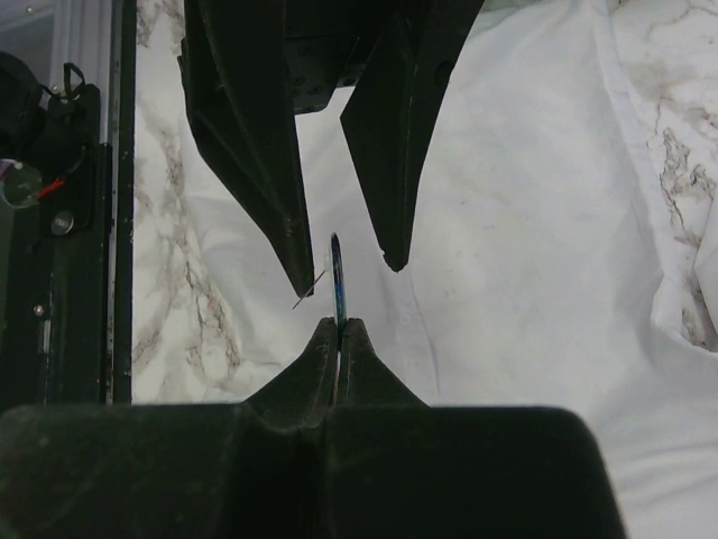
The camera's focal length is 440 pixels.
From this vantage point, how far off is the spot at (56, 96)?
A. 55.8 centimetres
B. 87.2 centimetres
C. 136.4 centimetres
A.
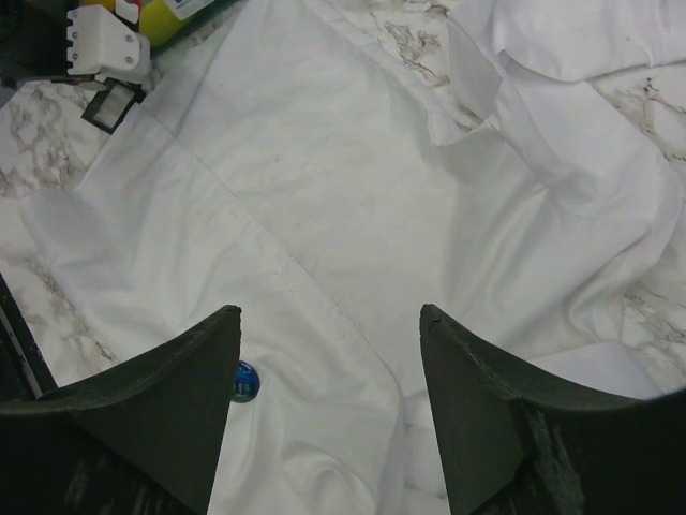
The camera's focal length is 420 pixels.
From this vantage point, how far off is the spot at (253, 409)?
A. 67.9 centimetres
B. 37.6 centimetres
B.
